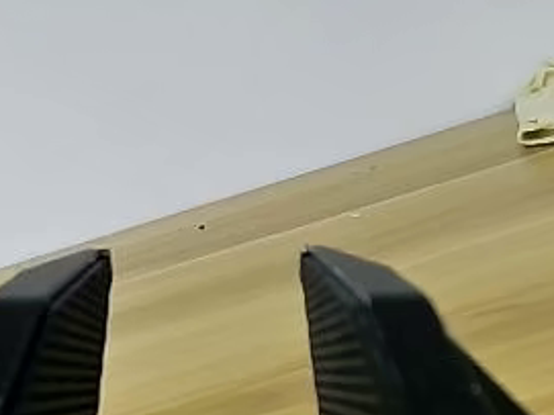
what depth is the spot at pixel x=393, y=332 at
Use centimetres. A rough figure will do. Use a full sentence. Seen from the camera, the spot at pixel x=393, y=332 lies at a depth of 7 centimetres.
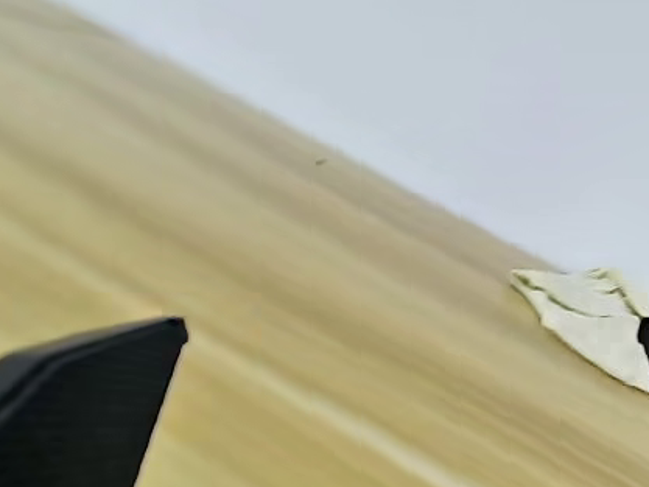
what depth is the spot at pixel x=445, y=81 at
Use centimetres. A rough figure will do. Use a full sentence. Seen from the camera, the spot at pixel x=445, y=81 lies at a depth of 53 centimetres.
